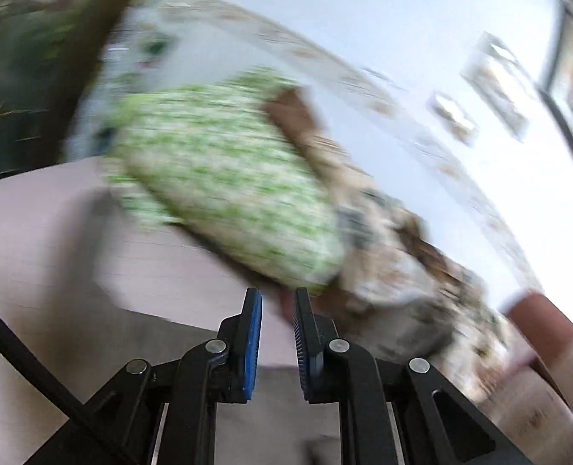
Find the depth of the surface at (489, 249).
0.776 meters
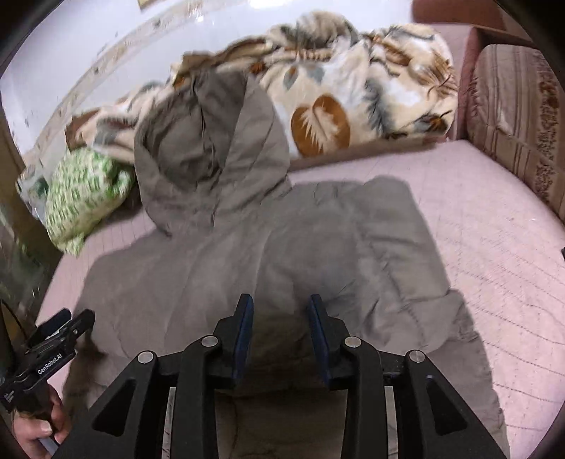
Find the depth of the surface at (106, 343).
0.152 meters
